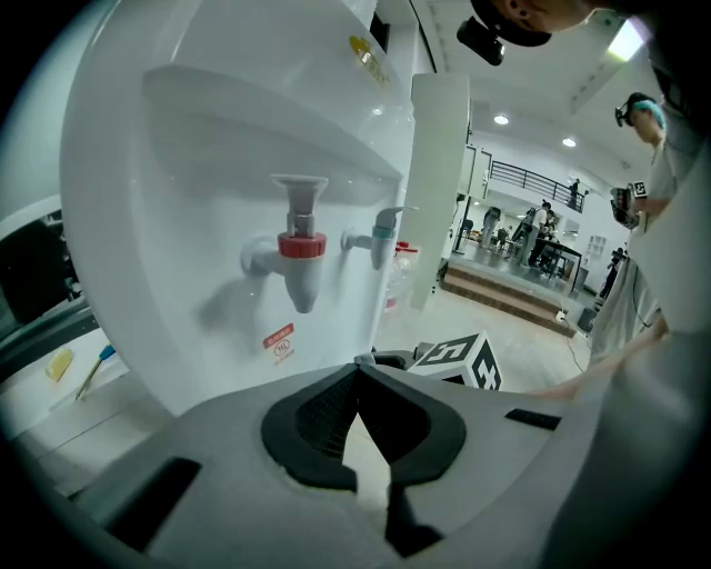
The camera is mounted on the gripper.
<question>Is it point (462, 198) or point (262, 259) that's farther from the camera? Reply in plain English.</question>
<answer>Out of point (462, 198) and point (262, 259), the one further from the camera is point (462, 198).</answer>
<question>Distance of point (338, 261) from the lens? Roughly is fine. Reply in plain English.</question>
<answer>Point (338, 261) is at a depth of 19 cm.</answer>
<question>Under 7 cm from the camera, point (331, 226)?</question>
<answer>no</answer>
<question>Let me know whether point (322, 243) is farther from the camera than 20 cm.</question>
<answer>no</answer>
<question>I'd like the distance from the camera to point (216, 333). Roughly is fine. Reply in plain English.</question>
<answer>The distance from the camera to point (216, 333) is 9 cm.</answer>
<question>What distance is point (393, 196) from the camera at? Roughly is fine. Reply in plain English.</question>
<answer>The estimated depth of point (393, 196) from the camera is 21 cm.</answer>
<question>Report the point-to-point distance between point (331, 226) and point (338, 261). Roughly is fine. Reply in plain English.</question>
<answer>distance from point (331, 226) to point (338, 261) is roughly 4 cm</answer>
